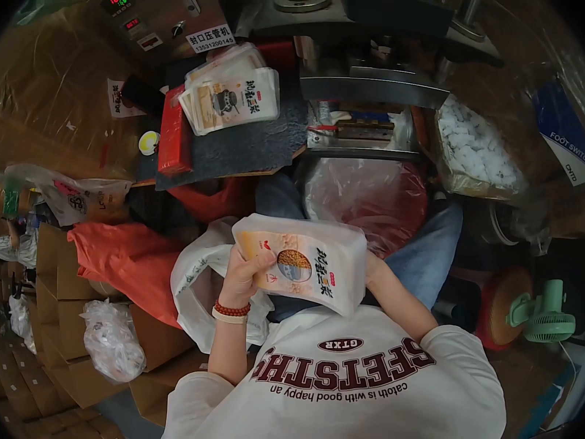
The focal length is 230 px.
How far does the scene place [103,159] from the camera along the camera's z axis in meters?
0.353

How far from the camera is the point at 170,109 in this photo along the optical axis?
422mm

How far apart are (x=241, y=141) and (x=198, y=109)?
5.04 inches

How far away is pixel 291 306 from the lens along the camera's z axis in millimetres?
482

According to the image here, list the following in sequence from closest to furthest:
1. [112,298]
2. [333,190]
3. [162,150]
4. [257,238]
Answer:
[257,238] → [162,150] → [333,190] → [112,298]

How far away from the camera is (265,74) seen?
387mm

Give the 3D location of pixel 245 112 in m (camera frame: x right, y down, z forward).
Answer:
(-0.098, -0.226, 0.430)

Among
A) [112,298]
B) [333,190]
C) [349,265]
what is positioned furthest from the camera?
[112,298]

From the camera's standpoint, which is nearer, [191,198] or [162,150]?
[162,150]

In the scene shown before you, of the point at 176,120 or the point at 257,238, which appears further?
the point at 176,120

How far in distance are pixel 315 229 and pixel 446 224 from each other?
45.8cm

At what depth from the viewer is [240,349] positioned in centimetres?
34.6

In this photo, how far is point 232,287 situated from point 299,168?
1.628ft

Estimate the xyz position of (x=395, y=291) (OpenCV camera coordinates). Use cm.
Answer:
(17.5, 12.0, 33.9)

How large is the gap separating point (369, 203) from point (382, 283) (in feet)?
1.389

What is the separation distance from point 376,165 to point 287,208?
1.172ft

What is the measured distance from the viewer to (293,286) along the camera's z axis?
30.4 centimetres

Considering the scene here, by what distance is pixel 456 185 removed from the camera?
314 mm

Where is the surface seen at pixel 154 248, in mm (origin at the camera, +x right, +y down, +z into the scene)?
(-402, 83, 564)

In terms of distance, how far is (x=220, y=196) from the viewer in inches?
25.92

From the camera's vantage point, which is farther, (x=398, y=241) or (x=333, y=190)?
(x=333, y=190)

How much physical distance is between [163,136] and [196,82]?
0.464 feet

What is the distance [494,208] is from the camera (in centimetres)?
73.7
